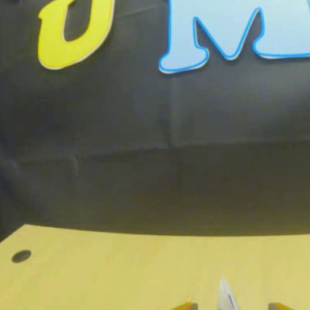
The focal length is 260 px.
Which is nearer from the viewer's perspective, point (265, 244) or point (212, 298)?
point (212, 298)

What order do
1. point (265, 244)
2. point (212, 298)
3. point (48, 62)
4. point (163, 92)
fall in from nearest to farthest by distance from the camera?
point (212, 298), point (265, 244), point (163, 92), point (48, 62)

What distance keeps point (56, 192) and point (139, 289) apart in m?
0.487

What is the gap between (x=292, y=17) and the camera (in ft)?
1.261

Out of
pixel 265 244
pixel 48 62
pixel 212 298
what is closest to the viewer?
pixel 212 298

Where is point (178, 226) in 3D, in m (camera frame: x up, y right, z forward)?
(-0.186, 0.050, 0.579)

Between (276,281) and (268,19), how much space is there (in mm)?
524

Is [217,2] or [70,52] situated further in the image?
[70,52]

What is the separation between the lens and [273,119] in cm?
44.1

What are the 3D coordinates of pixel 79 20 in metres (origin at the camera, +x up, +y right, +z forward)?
(0.425, -0.246, 0.613)

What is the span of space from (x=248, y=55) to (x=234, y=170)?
263mm

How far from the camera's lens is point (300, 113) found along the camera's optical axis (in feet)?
1.361

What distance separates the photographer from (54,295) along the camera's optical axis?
0.348 meters

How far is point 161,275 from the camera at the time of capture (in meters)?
0.363

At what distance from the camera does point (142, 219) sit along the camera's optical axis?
0.618m

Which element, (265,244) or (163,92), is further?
(163,92)

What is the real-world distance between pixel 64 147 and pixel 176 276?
0.491 m

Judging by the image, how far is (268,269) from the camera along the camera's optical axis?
31.4 cm

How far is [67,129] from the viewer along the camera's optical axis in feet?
2.199

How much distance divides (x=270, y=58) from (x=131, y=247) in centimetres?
48.5

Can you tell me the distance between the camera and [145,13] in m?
0.532

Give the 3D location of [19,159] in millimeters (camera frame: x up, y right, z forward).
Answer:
(1, -462, 782)
